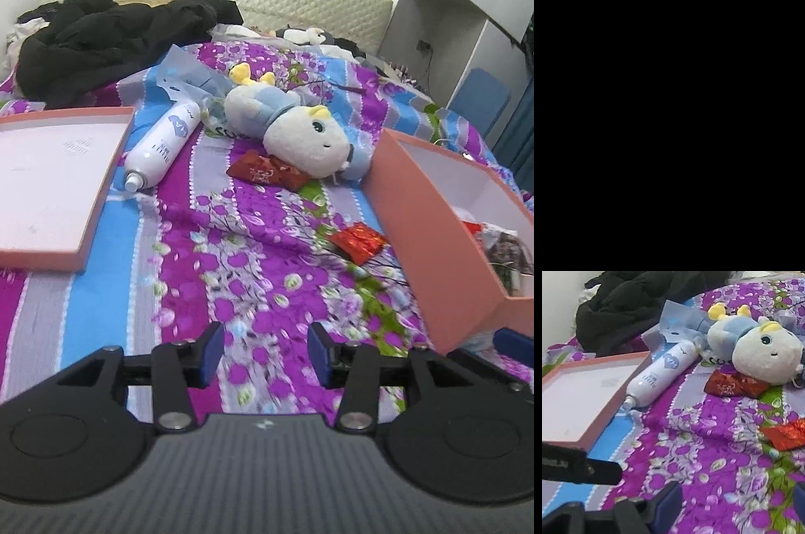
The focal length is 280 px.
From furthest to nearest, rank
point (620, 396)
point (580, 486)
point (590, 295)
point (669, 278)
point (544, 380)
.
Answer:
point (590, 295), point (669, 278), point (544, 380), point (620, 396), point (580, 486)

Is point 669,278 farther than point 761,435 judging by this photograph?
Yes

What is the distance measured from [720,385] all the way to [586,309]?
2.138ft

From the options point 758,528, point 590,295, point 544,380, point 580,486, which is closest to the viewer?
point 758,528

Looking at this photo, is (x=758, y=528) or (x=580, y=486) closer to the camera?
(x=758, y=528)

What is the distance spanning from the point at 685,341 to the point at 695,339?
2.2 cm

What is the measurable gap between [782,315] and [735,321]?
140mm

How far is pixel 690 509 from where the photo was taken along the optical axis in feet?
1.047

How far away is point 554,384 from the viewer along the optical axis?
2.522 feet

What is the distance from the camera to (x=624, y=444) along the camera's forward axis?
0.464 metres

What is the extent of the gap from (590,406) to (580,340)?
42.9 centimetres

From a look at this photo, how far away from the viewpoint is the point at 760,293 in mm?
714

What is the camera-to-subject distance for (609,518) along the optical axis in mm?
88

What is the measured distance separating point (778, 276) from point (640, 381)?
0.708 metres

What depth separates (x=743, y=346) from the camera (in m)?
0.497

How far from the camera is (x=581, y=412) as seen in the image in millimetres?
593

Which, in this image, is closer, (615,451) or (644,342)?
(615,451)

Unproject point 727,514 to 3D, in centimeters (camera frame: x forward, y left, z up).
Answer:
(29.5, -5.6, -12.4)

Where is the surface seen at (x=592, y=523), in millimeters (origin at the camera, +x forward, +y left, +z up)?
(87, 29, -39)

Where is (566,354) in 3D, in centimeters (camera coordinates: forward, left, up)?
(93.0, 37.3, 16.3)

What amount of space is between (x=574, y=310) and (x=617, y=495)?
5.978ft

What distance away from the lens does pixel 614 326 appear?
33.37 inches

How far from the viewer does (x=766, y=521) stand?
0.879 ft
